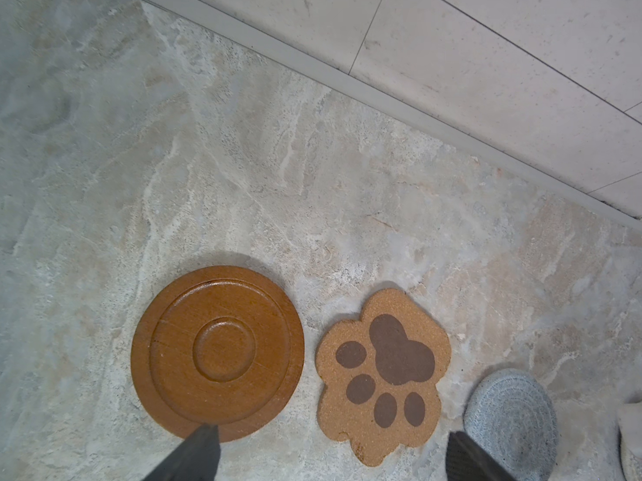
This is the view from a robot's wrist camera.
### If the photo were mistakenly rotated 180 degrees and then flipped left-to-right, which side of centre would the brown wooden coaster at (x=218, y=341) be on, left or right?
left

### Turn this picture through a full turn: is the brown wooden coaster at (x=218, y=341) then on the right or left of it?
left

